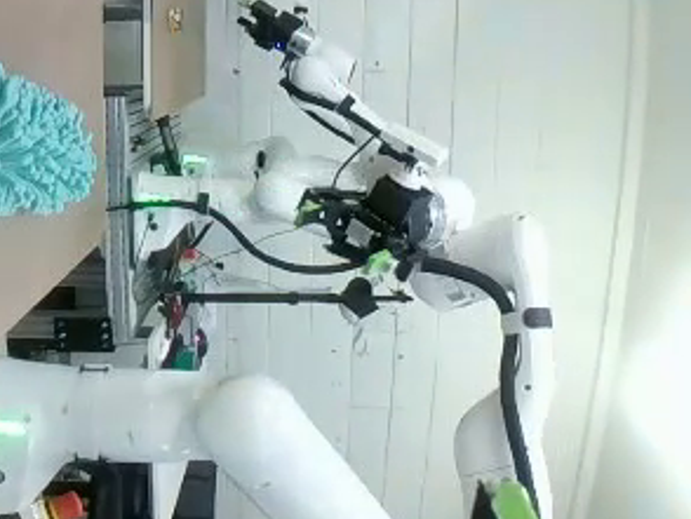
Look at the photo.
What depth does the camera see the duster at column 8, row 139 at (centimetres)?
Depth: 59.5 centimetres.
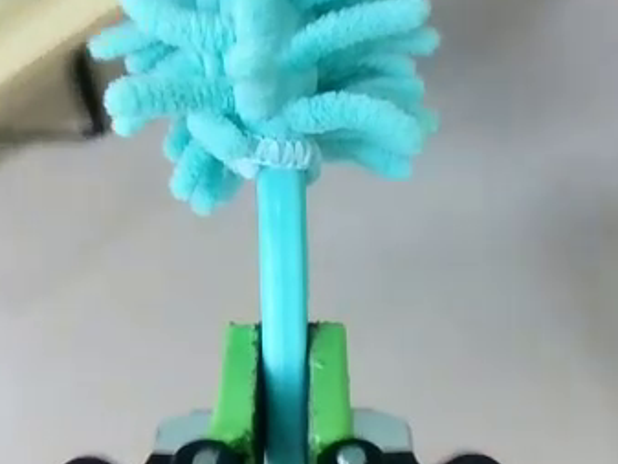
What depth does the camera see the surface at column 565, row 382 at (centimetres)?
Depth: 37.7 centimetres.
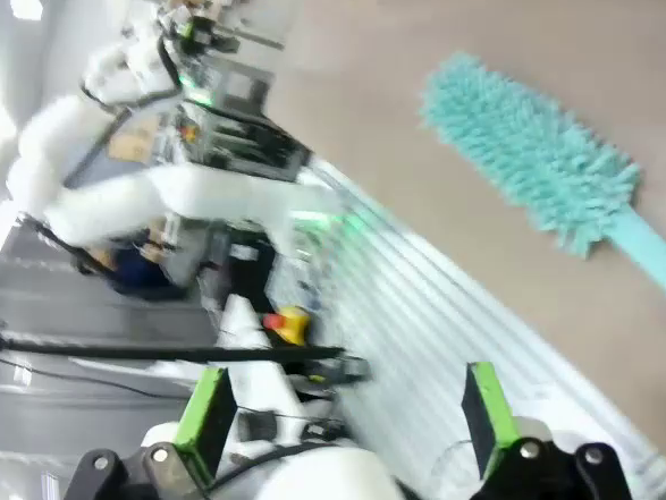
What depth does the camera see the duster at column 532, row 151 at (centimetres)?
Depth: 36.1 centimetres.
